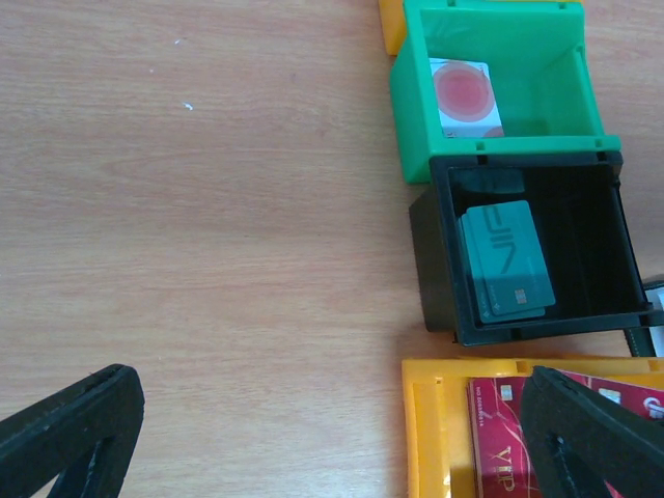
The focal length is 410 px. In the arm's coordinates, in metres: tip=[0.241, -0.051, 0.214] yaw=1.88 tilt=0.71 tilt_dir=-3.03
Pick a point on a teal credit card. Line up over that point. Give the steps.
Teal credit card: pixel (501, 228)
Where the gripper would land: (284, 360)
Error right in the image ~ 0.165 m
Error up in the image ~ 0.104 m
Image right, in the arm's axes = (cos(yaw), sin(yaw)) = (cos(1.88), sin(1.88)) = (-0.304, 0.953)
Image up, in the arm's axes = (-sin(yaw), cos(yaw)) = (-0.953, -0.304)
Move = error right * image right + error up * image up = 0.165 * (-0.304, 0.953) + 0.104 * (-0.953, -0.304) = (-0.149, 0.126) m
Goal = tip + move = (0.241, -0.051) + (-0.149, 0.126) = (0.092, 0.075) m
Distance to move = sqrt((-0.149)**2 + 0.126**2) = 0.195 m
Already lined up (within 0.02 m)? 0.195 >= 0.02, so no
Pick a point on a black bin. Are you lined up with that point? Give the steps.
Black bin: pixel (571, 192)
Where the gripper would land: (284, 360)
Error right in the image ~ 0.227 m
Error up in the image ~ 0.136 m
Image right, in the arm's axes = (cos(yaw), sin(yaw)) = (cos(1.88), sin(1.88)) = (-0.304, 0.953)
Image up, in the arm's axes = (-sin(yaw), cos(yaw)) = (-0.953, -0.304)
Move = error right * image right + error up * image up = 0.227 * (-0.304, 0.953) + 0.136 * (-0.953, -0.304) = (-0.199, 0.175) m
Goal = tip + move = (0.241, -0.051) + (-0.199, 0.175) = (0.042, 0.124) m
Distance to move = sqrt((-0.199)**2 + 0.175**2) = 0.265 m
Lined up (within 0.02 m)? 0.265 >= 0.02, so no
